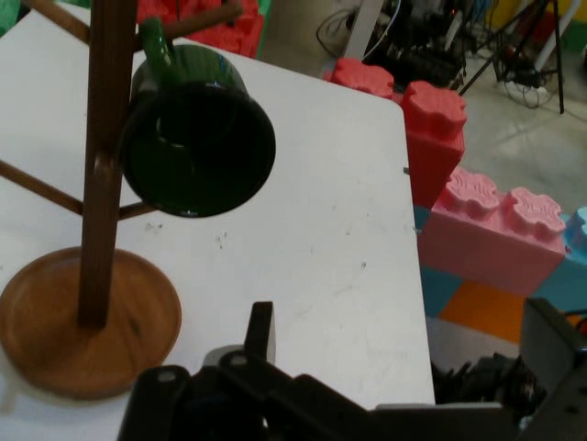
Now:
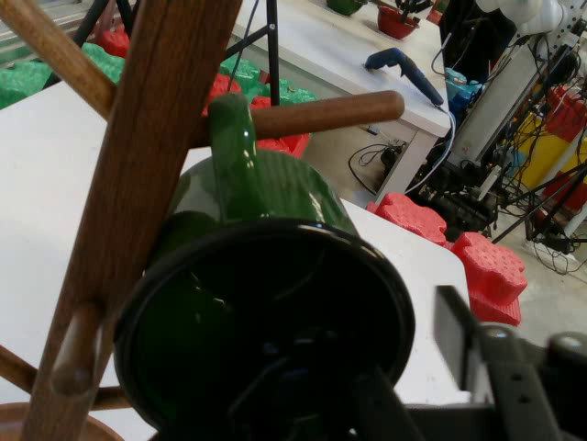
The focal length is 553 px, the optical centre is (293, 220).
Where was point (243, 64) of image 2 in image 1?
out of view
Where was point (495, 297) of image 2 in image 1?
[440, 134]
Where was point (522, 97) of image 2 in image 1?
out of view
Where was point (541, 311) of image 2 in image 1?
[513, 146]
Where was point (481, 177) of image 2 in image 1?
[445, 26]
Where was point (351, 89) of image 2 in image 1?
out of view
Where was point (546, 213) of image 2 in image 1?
[514, 50]
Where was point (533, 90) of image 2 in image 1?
out of view
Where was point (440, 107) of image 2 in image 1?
out of view
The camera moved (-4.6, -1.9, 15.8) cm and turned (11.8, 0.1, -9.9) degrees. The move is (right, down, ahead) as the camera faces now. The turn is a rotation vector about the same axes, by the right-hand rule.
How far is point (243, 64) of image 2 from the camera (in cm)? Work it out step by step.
Same point in image 1: out of view, so can't triangulate
Estimated depth ≈ 122.2 cm
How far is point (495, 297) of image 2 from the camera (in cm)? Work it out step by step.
Same point in image 1: (440, 134)
Lens distortion: small
Without the rotation = (440, 134) rotated by (-11.8, -0.1, 9.9) degrees = (441, 274)
Parallax in x = 441 - 495 = -54 px
Pixels from centre = 441 - 293 = 148 px
Depth = (focal length × move right - pixels from centre × move ahead) / parallax = (553 × (-4.6) - 148 × 15.8) / (-54) = (-2543.8 - 2338.4) / (-54) = -4882.2 / (-54) = 90.4 cm
